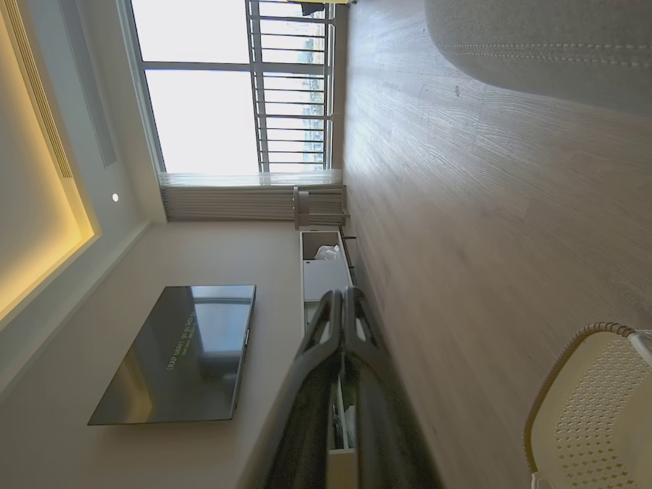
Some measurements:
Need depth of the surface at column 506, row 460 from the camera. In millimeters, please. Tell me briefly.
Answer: It's roughly 789 mm from the lens.
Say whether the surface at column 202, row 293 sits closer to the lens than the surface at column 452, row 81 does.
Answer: No
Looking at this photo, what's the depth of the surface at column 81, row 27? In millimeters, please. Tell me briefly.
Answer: Looks like 2737 mm.
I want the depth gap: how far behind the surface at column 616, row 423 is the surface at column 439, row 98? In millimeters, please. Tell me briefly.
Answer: It's 671 mm deeper.
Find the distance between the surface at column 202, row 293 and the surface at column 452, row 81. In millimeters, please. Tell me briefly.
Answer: 2218 mm or so.
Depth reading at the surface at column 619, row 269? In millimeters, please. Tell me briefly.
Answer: Close to 482 mm.
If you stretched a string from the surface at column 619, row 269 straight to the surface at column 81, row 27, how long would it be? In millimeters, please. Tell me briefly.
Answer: The distance is about 3806 mm.
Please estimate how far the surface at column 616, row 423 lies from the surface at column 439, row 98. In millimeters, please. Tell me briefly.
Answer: The distance is about 997 mm.
